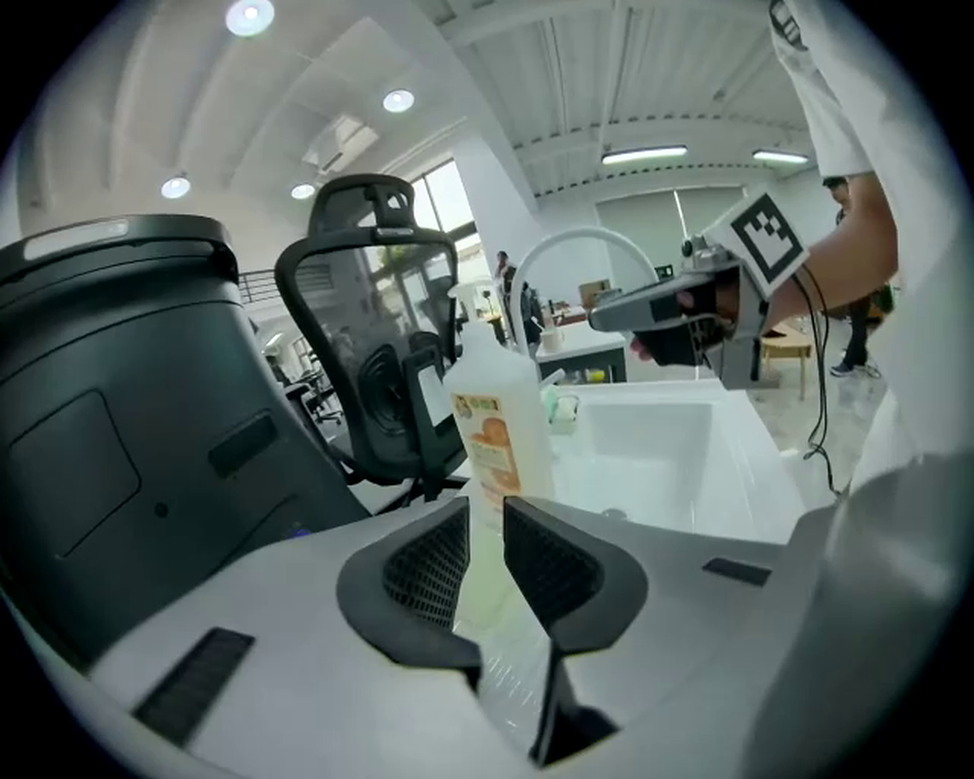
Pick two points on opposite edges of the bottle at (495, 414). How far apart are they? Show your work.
Actual size ≈ 9.6 cm
Endpoints: (458, 426), (541, 401)
Size in pixels = √((541 - 458)² + (426 - 401)²) = 87 px
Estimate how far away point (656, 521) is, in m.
0.326
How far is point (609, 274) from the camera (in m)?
3.732
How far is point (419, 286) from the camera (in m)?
0.609
